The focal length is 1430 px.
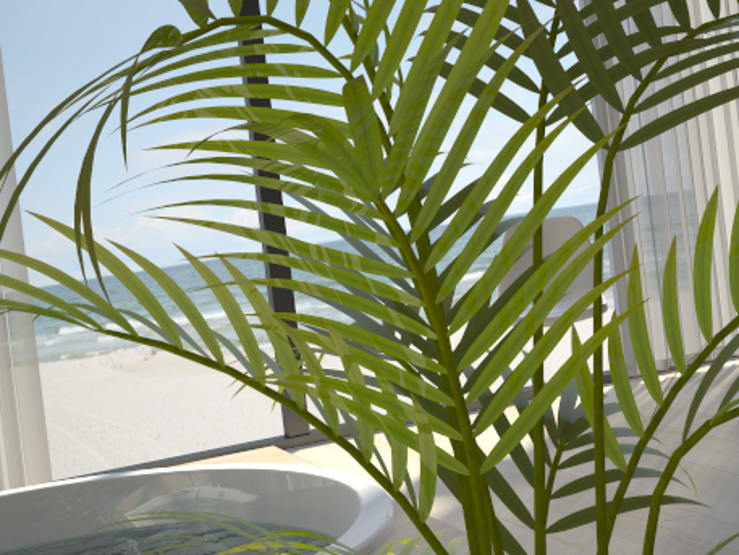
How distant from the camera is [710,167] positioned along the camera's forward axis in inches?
214

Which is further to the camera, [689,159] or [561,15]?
[689,159]

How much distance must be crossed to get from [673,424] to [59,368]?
440 inches

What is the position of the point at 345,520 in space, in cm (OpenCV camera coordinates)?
(-6, 59, 358)

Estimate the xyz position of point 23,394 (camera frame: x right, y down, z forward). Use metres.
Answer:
(-1.07, 0.35, 4.57)

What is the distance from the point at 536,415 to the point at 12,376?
3637 mm

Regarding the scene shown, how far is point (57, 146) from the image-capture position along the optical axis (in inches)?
583

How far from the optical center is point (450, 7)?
3.29 feet

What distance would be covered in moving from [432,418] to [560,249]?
0.17 meters

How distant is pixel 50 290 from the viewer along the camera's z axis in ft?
48.7

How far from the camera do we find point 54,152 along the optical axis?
1480 cm

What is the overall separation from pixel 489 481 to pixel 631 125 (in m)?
4.12

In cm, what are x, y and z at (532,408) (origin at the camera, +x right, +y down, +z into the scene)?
(12, 10, 108)

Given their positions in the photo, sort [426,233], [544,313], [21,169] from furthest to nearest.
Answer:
[21,169] > [426,233] > [544,313]

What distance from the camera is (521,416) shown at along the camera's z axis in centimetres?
108

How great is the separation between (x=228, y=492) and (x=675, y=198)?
7.43 feet

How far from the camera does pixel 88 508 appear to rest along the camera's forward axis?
13.3 ft

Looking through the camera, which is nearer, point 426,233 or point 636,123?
point 426,233

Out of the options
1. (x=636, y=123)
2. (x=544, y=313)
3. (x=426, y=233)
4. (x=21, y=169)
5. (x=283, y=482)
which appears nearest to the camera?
(x=544, y=313)

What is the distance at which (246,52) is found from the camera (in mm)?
956

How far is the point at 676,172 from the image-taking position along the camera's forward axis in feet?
17.6

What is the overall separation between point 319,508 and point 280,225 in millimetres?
1455

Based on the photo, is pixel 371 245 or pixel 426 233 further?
pixel 371 245
